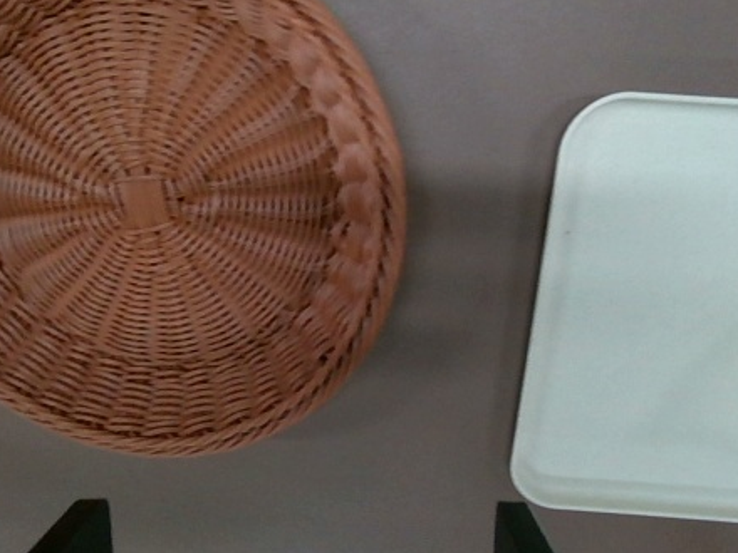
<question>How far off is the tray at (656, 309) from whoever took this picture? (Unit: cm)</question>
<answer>39.2 centimetres</answer>
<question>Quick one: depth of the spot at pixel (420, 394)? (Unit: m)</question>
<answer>0.420 metres</answer>
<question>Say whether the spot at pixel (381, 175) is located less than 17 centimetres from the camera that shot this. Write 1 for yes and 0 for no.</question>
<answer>0</answer>
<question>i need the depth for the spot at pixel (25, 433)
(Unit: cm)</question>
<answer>44.7 centimetres</answer>
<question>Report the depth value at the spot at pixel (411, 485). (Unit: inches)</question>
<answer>17.4 inches</answer>
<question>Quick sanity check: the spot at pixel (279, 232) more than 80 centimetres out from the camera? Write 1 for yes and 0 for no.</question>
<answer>0</answer>
